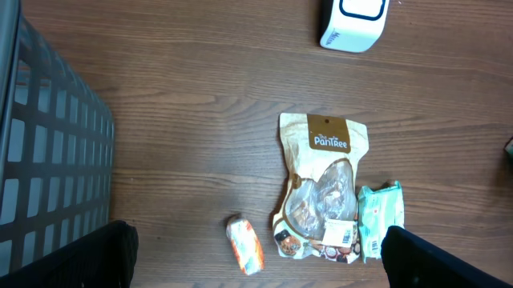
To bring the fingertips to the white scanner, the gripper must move 147 mm to the right, 74 mm up and 370 mm forward.
